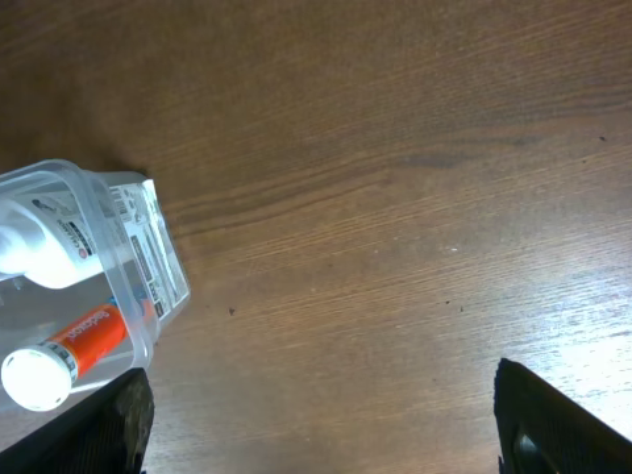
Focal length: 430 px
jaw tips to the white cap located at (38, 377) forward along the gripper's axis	83 mm
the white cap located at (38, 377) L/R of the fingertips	left
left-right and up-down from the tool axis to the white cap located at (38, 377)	128 mm left, then 75 mm down
